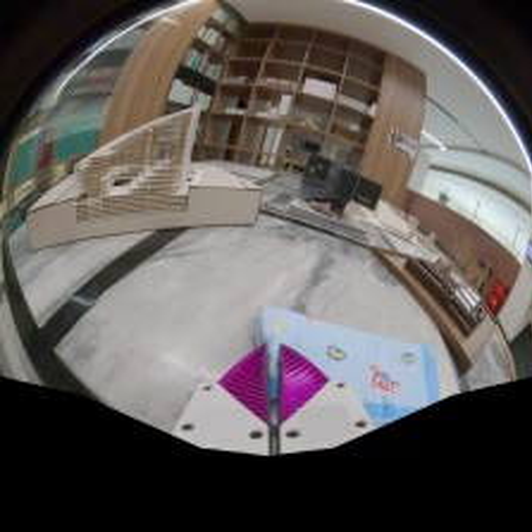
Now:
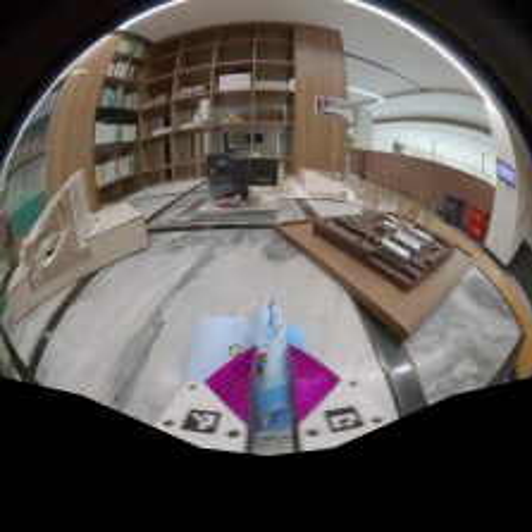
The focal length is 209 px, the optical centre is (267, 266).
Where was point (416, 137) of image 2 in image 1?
[463, 193]
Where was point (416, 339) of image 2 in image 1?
[470, 372]
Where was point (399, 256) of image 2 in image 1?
[464, 308]
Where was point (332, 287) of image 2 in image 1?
[429, 320]
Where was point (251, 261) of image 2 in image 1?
[368, 277]
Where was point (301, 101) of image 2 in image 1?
[378, 129]
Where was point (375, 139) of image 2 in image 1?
[426, 184]
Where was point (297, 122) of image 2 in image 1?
[368, 148]
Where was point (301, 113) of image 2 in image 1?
[375, 140]
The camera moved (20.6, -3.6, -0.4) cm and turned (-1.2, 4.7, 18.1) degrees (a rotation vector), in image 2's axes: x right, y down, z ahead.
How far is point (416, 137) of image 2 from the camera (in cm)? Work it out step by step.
Same point in image 1: (463, 193)
Lens distortion: too large to triangulate
Depth by eye ≈ 419.7 cm
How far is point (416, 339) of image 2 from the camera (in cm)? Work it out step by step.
Same point in image 1: (470, 372)
Lens distortion: too large to triangulate
Depth by eye ≈ 23.3 cm
